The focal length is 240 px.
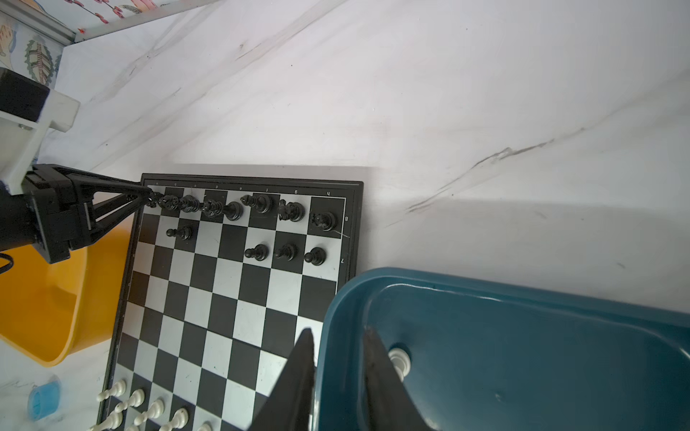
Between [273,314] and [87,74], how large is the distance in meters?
0.591

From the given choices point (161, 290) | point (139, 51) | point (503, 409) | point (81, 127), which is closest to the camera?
point (503, 409)

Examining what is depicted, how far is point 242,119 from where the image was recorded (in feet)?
1.016

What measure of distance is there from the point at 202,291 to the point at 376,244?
19.9cm

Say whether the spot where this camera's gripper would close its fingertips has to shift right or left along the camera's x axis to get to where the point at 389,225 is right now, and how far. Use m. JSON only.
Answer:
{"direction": "right", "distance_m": 0.051}

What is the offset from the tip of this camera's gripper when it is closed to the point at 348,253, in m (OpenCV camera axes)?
(0.012, -0.009, 0.120)

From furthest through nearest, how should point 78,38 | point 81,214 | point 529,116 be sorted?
point 78,38 → point 81,214 → point 529,116

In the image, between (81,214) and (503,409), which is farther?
(81,214)

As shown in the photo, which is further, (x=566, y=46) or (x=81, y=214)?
(x=81, y=214)

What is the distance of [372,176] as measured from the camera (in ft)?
0.781

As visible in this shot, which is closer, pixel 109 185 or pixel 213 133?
pixel 109 185

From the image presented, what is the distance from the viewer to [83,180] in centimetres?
23.4

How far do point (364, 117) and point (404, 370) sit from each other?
8.56 inches

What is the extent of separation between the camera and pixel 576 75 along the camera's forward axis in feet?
0.622

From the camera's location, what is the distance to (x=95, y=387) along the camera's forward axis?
13.51 inches

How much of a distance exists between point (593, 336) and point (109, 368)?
0.496 m

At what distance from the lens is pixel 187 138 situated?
342 mm

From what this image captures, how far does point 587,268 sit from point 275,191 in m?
0.261

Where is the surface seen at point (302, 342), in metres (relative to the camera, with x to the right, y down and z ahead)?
(-0.011, 0.045, 0.083)

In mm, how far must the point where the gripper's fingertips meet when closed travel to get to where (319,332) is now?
135

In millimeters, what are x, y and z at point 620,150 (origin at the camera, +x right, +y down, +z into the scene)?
(206, -36, 175)

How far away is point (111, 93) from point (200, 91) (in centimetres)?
22.4

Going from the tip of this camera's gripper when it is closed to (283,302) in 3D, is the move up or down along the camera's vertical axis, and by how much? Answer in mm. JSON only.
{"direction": "down", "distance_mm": 39}

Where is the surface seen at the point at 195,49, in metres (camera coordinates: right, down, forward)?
(-0.211, -0.217, 0.362)

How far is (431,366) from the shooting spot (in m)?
0.196

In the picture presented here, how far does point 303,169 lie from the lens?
0.267 m

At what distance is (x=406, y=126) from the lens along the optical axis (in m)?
0.233
